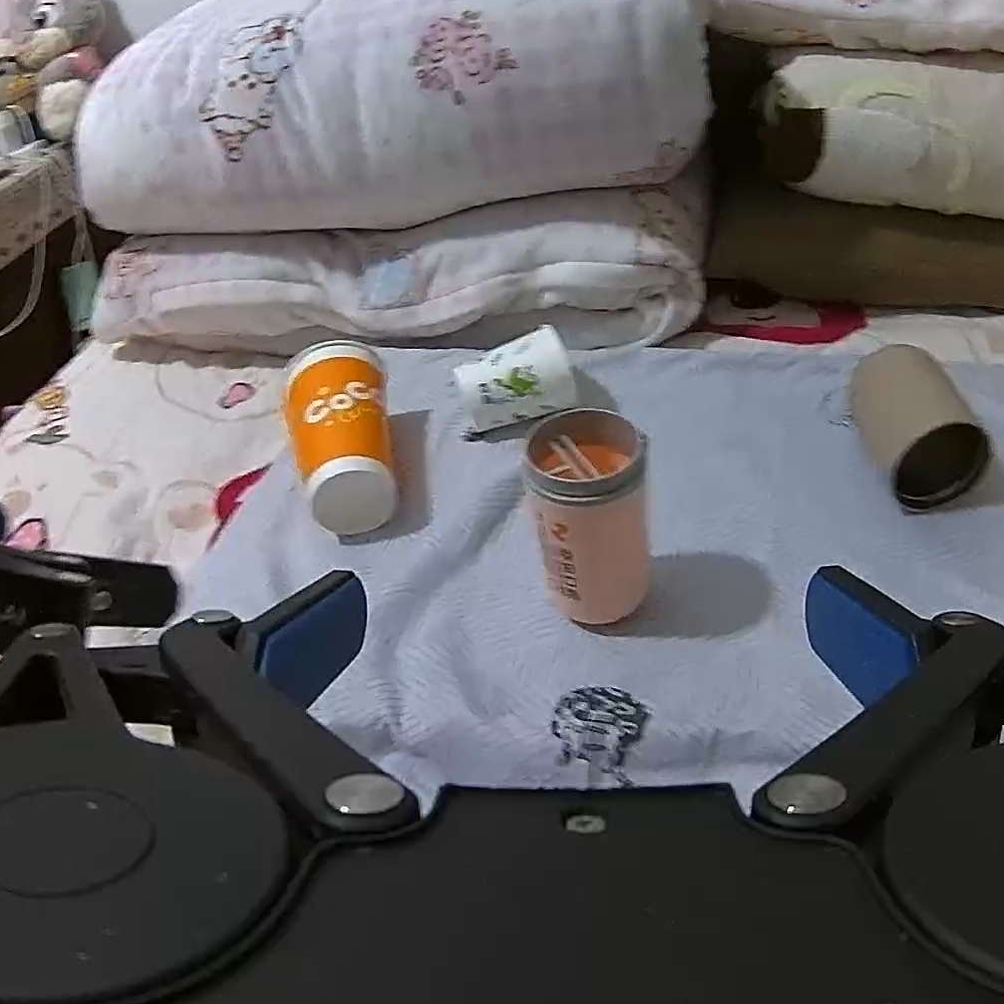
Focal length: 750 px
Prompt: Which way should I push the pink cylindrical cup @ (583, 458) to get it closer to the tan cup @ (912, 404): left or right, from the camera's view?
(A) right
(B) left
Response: (A) right

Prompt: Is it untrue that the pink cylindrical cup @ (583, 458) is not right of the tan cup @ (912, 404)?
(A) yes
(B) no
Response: (B) no

